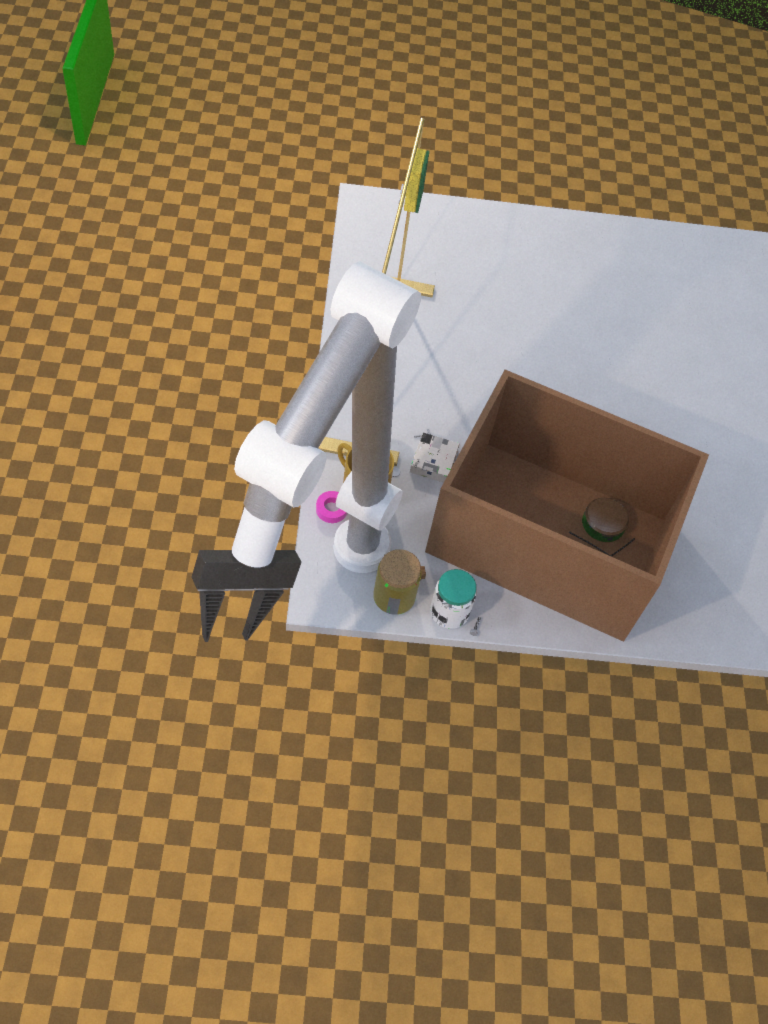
Q: How far apart are the can at x=605, y=519 and the sponge at x=416, y=181 in real space, point to point?
[a] 1.5 metres
[b] 0.4 metres
[c] 0.7 metres
[d] 0.2 metres
A: c
Q: How far apart are the spot at x=479, y=509 and the spot at x=694, y=489 in real space, point to point?
[a] 0.4 metres
[b] 1.2 metres
[c] 0.6 metres
[d] 0.8 metres
A: a
Q: How far apart are the jar at x=453, y=598 and the spot at x=648, y=506 in real space, point to point?
[a] 0.3 metres
[b] 0.5 metres
A: b
Q: How far apart are the spot at x=522, y=419 and the spot at x=493, y=258 in real space, point to point?
[a] 0.6 metres
[b] 0.3 metres
[c] 1.1 metres
A: a
